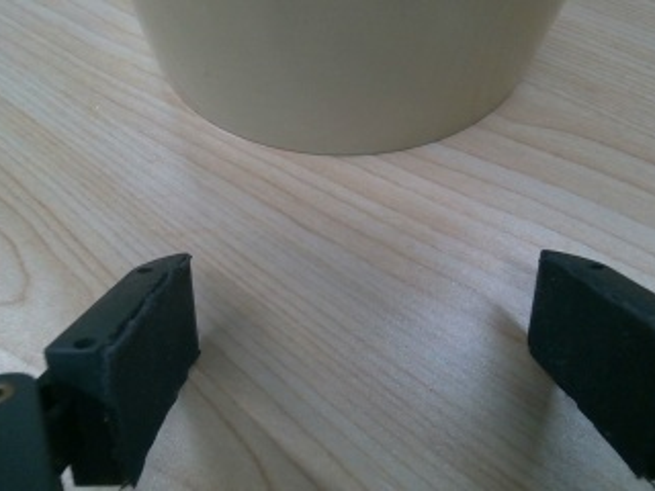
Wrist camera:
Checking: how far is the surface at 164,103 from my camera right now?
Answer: ~140 millimetres
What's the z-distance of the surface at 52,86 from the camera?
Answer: ~144 millimetres
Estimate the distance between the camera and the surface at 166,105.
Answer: ~140 millimetres
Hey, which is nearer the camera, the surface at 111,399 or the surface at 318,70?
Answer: the surface at 111,399
